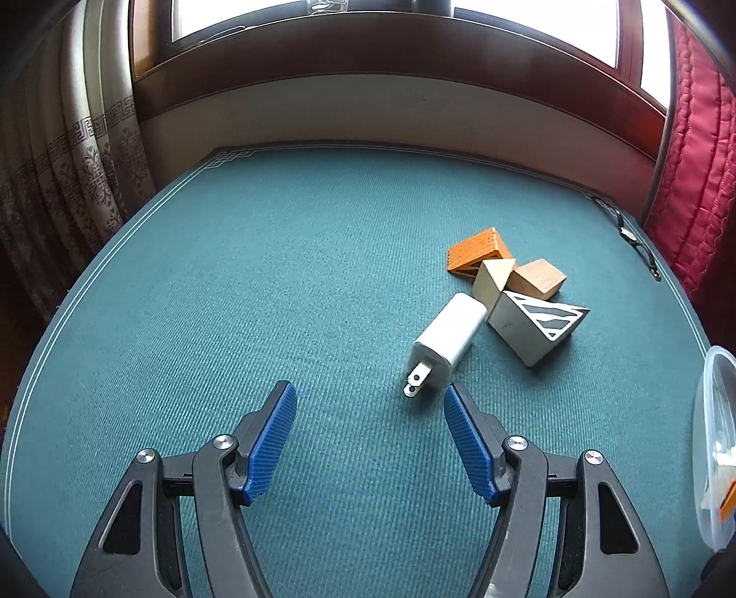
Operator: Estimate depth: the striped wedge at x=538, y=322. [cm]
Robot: Approximately 13.2 cm
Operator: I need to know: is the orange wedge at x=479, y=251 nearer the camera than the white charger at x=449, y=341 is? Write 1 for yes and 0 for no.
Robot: 0
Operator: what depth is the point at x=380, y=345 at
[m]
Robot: Approximately 0.157 m
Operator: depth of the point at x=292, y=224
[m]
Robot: Approximately 0.235 m
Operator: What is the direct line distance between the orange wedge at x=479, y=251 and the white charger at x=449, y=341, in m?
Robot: Approximately 0.089 m
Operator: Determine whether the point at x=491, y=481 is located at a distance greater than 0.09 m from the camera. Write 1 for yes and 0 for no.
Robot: 0
